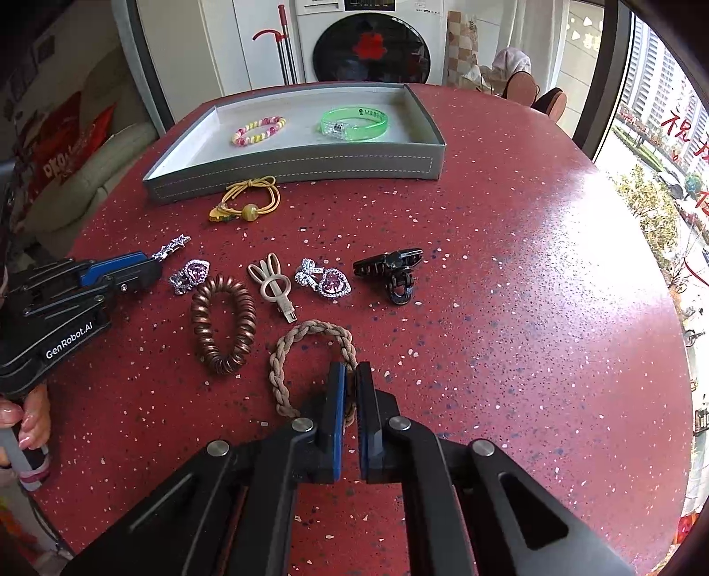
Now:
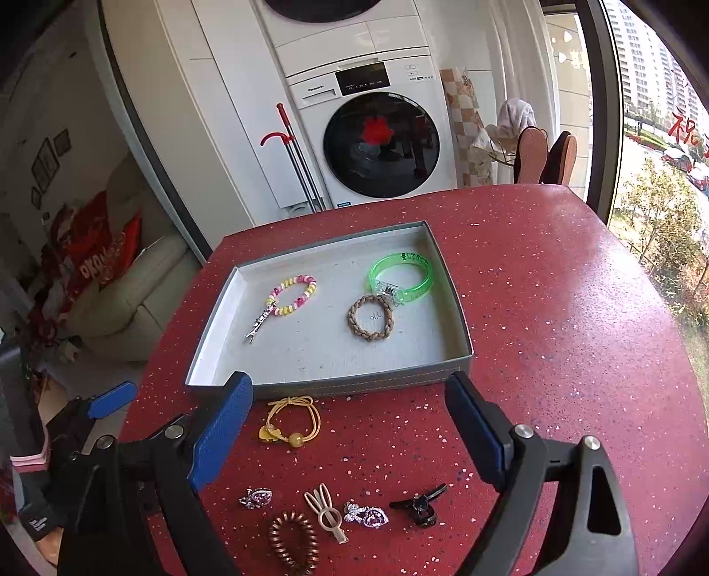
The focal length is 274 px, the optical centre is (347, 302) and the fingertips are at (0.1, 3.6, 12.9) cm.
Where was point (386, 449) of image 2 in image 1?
[350, 221]
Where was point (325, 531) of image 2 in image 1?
[267, 305]
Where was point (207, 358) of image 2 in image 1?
[171, 164]
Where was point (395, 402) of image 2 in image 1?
[362, 187]
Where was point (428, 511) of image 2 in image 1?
[406, 276]
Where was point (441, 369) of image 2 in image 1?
[412, 154]
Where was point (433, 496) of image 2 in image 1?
[408, 257]
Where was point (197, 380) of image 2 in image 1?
[158, 175]
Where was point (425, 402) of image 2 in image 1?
[394, 189]
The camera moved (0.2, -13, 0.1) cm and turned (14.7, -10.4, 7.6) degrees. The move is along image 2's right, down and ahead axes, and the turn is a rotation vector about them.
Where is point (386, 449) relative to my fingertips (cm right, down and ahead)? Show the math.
In image 1: (350, 221)
Lens distortion: too large to triangulate
Estimated depth ≈ 19.6 cm
Right of the camera ≈ 3.2 cm
Down from the camera ≈ 11.9 cm
Offset = (right, down, depth) − fingertips = (3.2, 11.9, 19.6) − (0.1, 3.6, 12.9) = (3.1, 8.3, 6.7) cm
If I closed now, would that point be between the fingertips? no
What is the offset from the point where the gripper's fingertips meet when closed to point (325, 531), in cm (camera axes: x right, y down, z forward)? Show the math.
In image 1: (267, 305)
Lens distortion: too large to triangulate
Estimated depth ≈ 15.6 cm
Right of the camera ≈ -1.7 cm
Down from the camera ≈ 17.8 cm
Offset = (right, down, depth) − fingertips = (-1.7, 17.8, 15.6) − (0.1, 3.6, 12.9) = (-1.8, 14.2, 2.7) cm
If I closed now, would that point be between the fingertips? no
